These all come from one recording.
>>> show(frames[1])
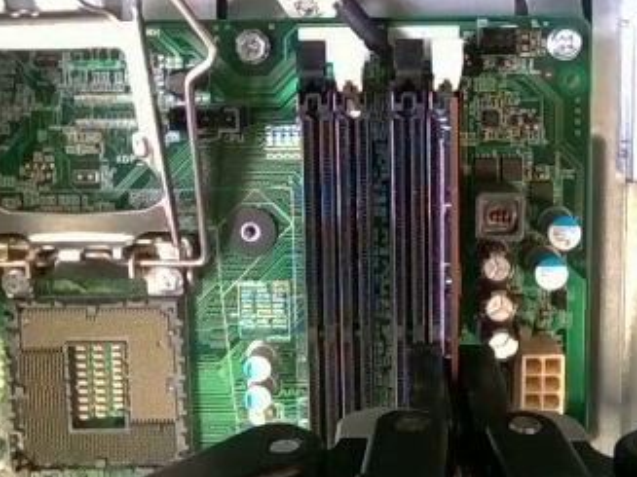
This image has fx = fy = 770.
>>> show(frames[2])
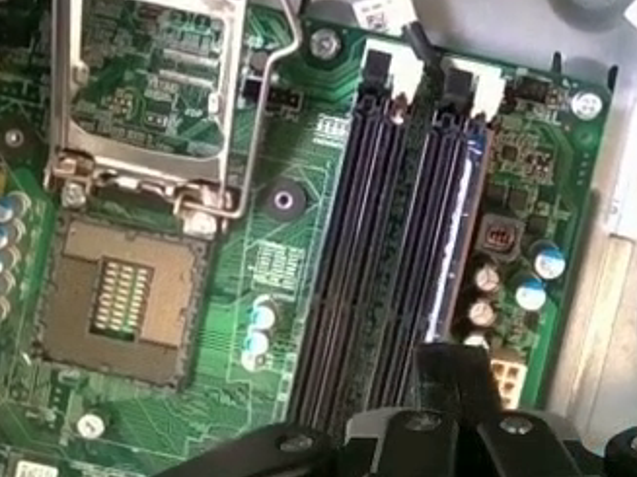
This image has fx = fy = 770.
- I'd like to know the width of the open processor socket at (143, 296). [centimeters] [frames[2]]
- 4 centimeters
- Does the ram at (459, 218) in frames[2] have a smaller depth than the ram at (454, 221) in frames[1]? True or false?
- false
